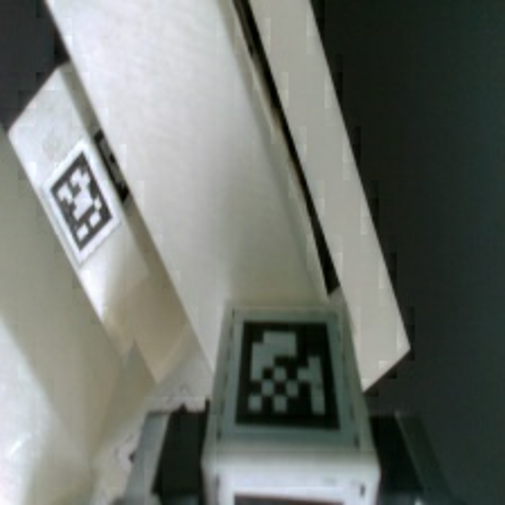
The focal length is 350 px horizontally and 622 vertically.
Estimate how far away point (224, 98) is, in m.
0.08
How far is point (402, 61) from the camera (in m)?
0.18
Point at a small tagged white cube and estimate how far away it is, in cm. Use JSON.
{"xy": [287, 422], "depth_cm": 6.5}
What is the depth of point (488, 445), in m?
0.23
